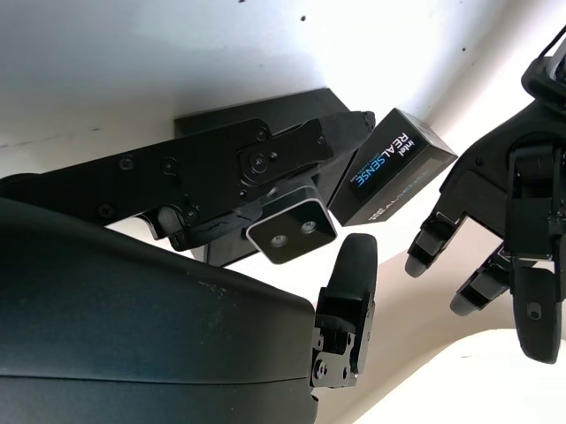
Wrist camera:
Question: If I'm looking through this camera, how far away is the point at (312, 268) (inches)?
Answer: 18.9

Question: Could you work out the distance between the lid at (394, 168) and the point at (462, 113) (inches)?
Answer: 5.6

Question: The point at (219, 87): less than 10 in from camera? Return a boolean.
Answer: true

